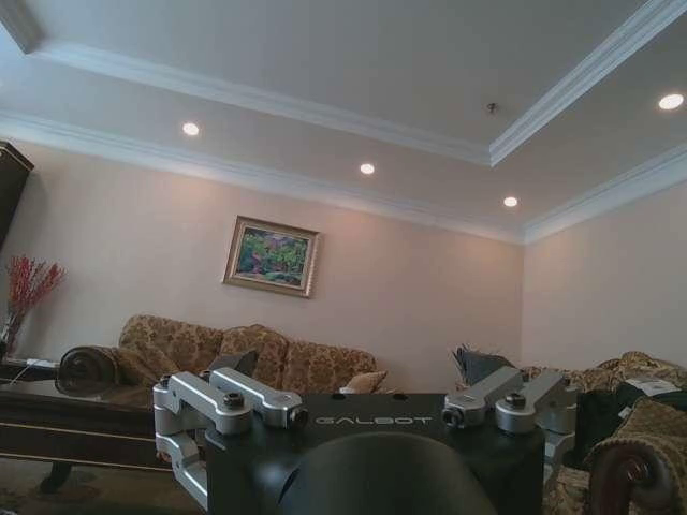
I'd like the distance from the camera to the surface at (481, 186). In meters, please. Number only.
Answer:
3.68
Which sits closer to the camera, the surface at (435, 330) or the surface at (185, 336), in this frame?
Answer:
surface at (185, 336)
Out of the surface at (198, 20) and the surface at (322, 270), which is closer in?
Answer:
surface at (198, 20)
How much distance separates the camera from the surface at (17, 46)? In meters, please. Number only.
Answer:
2.67
